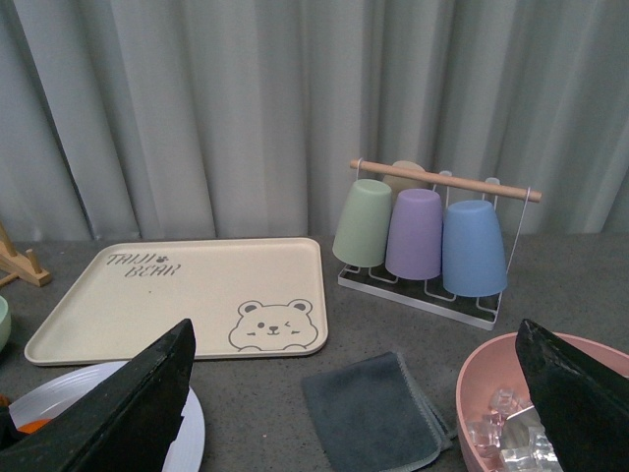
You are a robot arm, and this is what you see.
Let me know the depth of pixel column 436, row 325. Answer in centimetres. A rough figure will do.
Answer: around 53 cm
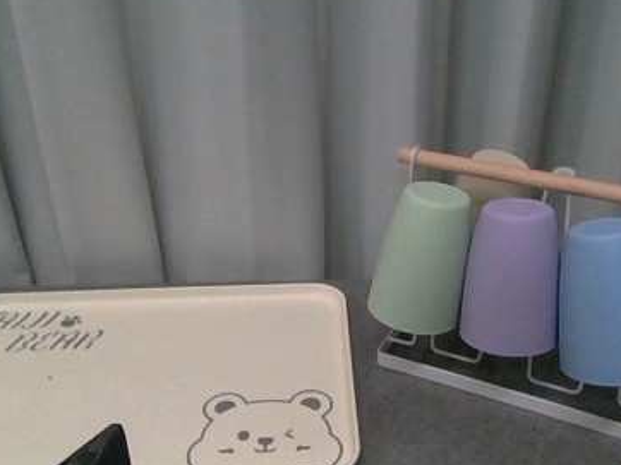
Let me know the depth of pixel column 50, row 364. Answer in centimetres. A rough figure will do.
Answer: around 62 cm
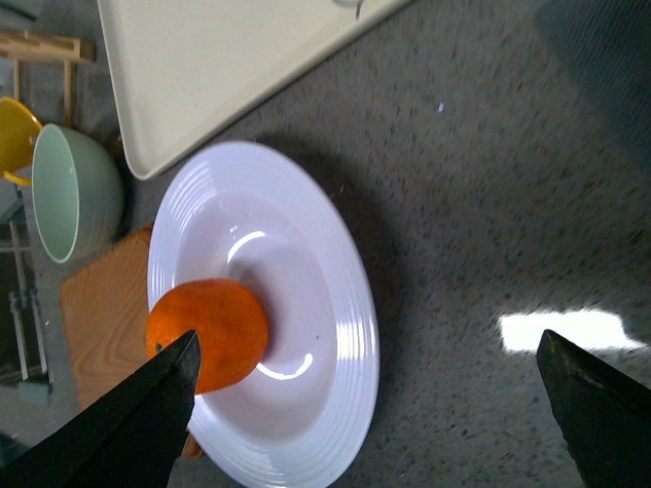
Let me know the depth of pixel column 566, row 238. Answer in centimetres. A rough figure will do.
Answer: around 16 cm
